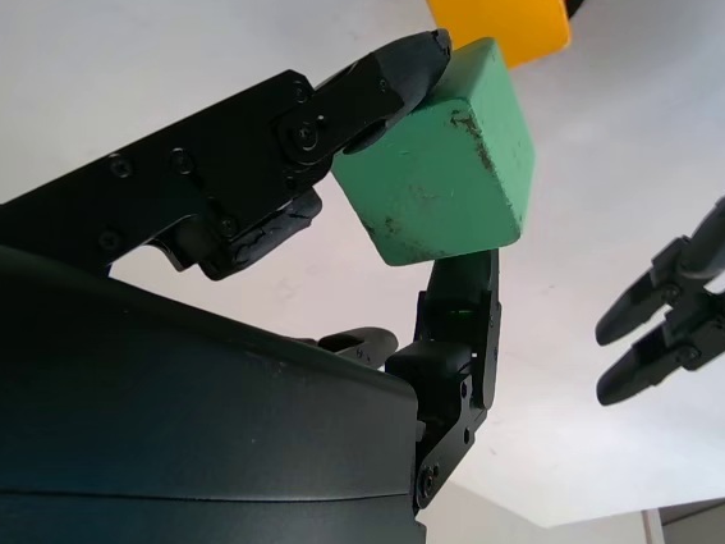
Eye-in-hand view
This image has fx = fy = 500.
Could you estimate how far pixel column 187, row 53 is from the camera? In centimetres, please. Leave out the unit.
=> 35.4
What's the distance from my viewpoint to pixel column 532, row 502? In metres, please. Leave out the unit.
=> 0.807
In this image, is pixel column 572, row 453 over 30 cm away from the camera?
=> Yep
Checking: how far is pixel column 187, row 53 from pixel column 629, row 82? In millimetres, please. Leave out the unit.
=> 296
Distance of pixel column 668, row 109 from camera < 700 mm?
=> Yep
